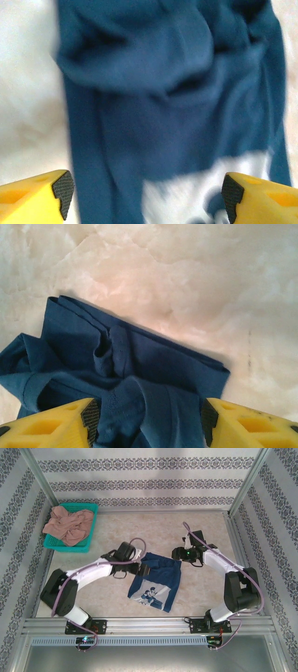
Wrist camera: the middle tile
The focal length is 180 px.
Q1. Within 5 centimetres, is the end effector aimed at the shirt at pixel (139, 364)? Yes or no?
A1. yes

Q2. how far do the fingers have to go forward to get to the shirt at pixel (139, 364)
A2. Roughly 7.9 centimetres.

